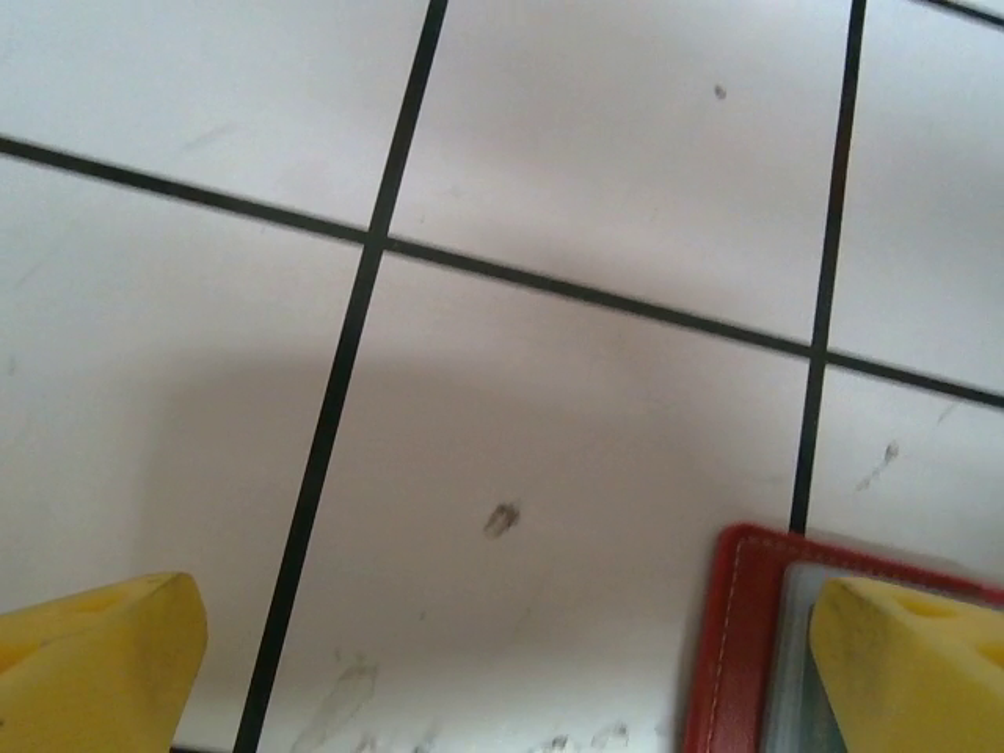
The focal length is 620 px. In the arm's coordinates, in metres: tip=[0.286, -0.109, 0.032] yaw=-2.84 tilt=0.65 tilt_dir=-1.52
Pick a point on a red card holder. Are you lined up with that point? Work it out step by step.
Red card holder: pixel (755, 556)
Spot straight below the gripper: (481, 579)
Gap right in the image ~ 0.058 m
Gap up in the image ~ 0.003 m
Image right, in the arm's axes = (cos(yaw), sin(yaw)) = (cos(-2.84), sin(-2.84)) = (-0.955, -0.297)
Image up, in the arm's axes = (-sin(yaw), cos(yaw)) = (0.297, -0.955)
Move = gap right * image right + gap up * image up = 0.058 * (-0.955, -0.297) + 0.003 * (0.297, -0.955) = (-0.054, -0.020) m
Goal = tip + move = (0.286, -0.109) + (-0.054, -0.020) = (0.232, -0.129) m
Length of the move = sqrt((-0.054)**2 + (-0.020)**2) = 0.058 m
Lined up (within 0.02 m)? 0.058 >= 0.02, so no
